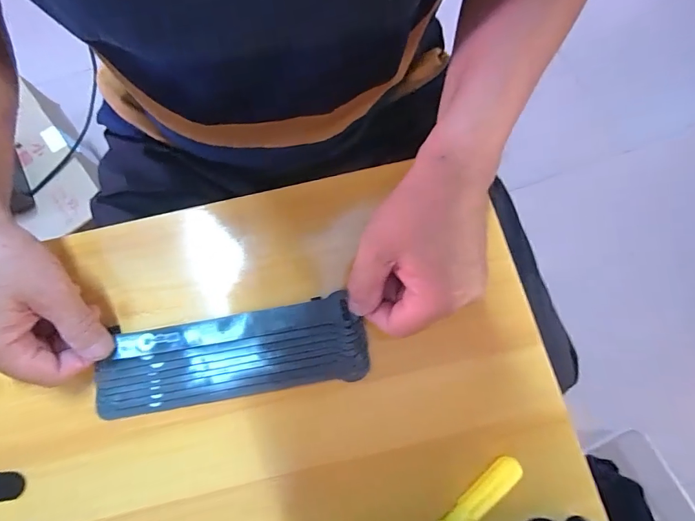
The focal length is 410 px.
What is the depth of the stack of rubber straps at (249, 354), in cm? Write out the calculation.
Edges: (95, 377), (365, 332)
Actual size ≈ 20.6 cm
Size in pixels = sqrt((365 - 95)^2 + (377 - 332)^2) = 274 px
Depth = focal length * actual size / size in pixels = 410 * 20.6 / 274 = 30.8 cm
